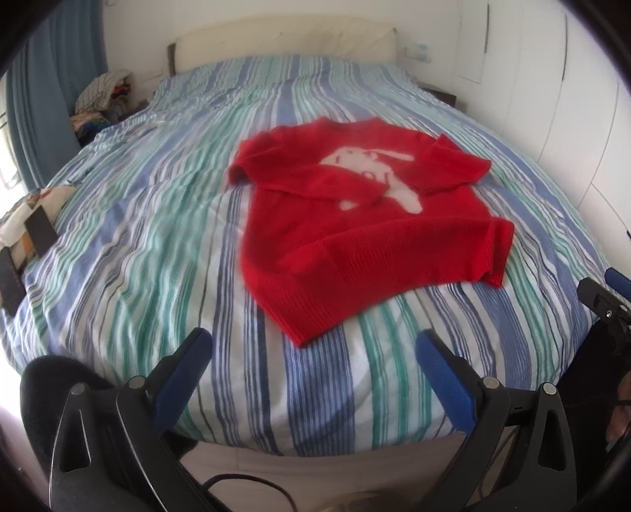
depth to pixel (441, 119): 23.4 in.
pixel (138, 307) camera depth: 7.6 in.
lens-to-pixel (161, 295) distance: 8.1 in.
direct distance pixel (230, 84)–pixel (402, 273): 57.3 in.
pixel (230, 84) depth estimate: 42.6 in.
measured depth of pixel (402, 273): 8.5 in.
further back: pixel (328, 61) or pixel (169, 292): Pixel (328, 61).
